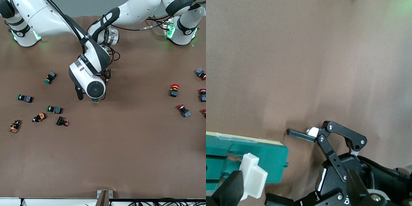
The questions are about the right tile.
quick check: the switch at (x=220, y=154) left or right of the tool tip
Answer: left
